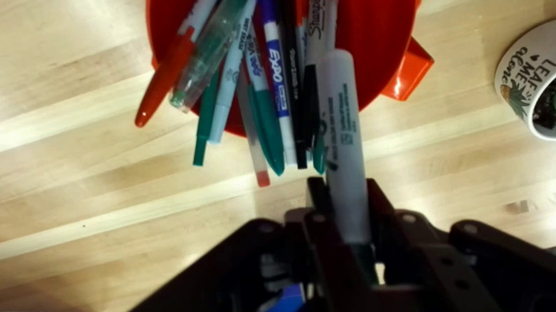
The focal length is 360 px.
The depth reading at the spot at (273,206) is 15.5 in.
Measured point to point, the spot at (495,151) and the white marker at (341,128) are 11.3 in apart.
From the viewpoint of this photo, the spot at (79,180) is 13.6 in away.
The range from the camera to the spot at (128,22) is 9.9 in.
